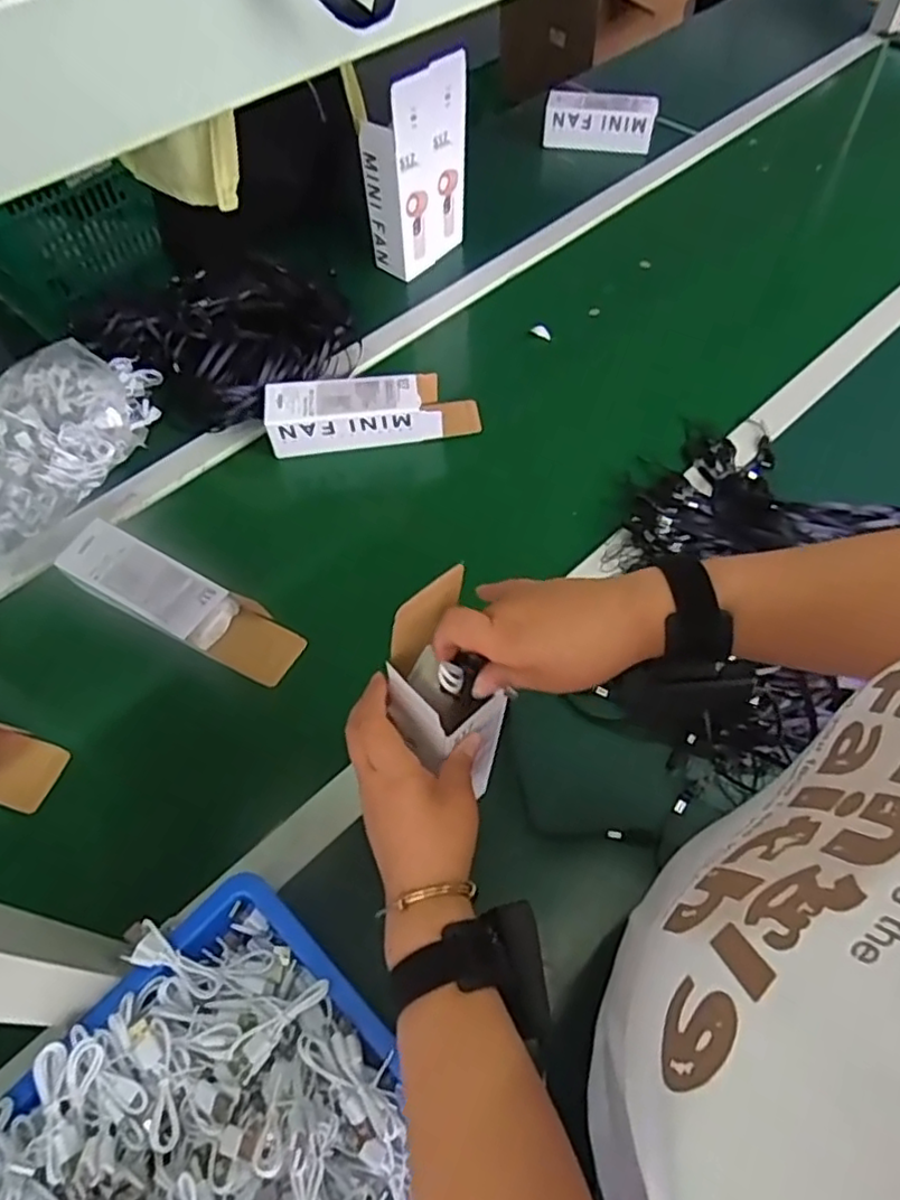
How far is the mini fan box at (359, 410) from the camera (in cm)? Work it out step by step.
Opposite edges: (263, 423), (476, 402)
Actual size: about 25.1 cm
Apparent size = sqrt((476 - 263)^2 + (423 - 402)^2) = 214 px
Focal length: about 700 px
Distance = focal length * actual size / apparent size = 700 * 25.1 / 214 = 82.1 cm
